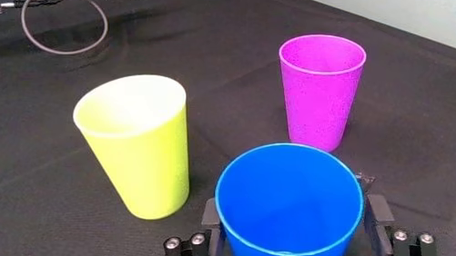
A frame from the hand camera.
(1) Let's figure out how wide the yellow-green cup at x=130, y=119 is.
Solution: Something like 55 millimeters.
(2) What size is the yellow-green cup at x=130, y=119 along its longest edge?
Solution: Somewhere around 92 millimeters.
